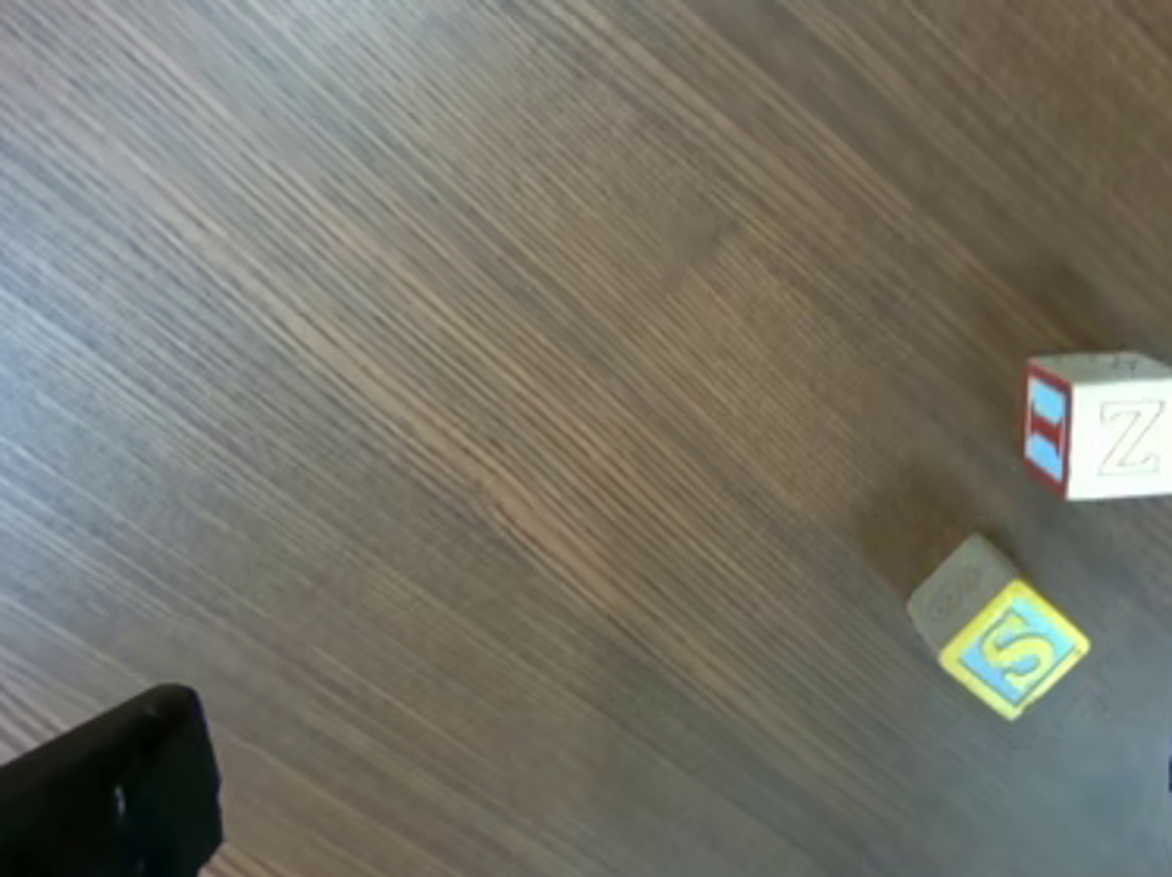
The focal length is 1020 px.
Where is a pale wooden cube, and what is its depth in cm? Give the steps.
Location: (1104, 396)
Edge pixels: (1109, 355), (1109, 496)
Apparent size = 496 - 355 = 141 px
True size ≈ 3.5 cm
Distance = focal length * true size / apparent size = 1020 * 3.5 / 141 = 25.3 cm
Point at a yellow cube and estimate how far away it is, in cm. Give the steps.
Location: (1007, 643)
Edge pixels: (934, 572), (1047, 685)
Apparent size = sqrt((1047 - 934)^2 + (685 - 572)^2) = 160 px
True size ≈ 4.0 cm
Distance = focal length * true size / apparent size = 1020 * 4.0 / 160 = 25.5 cm
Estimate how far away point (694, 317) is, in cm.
26.0
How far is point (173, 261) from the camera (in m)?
0.245
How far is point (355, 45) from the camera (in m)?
0.237
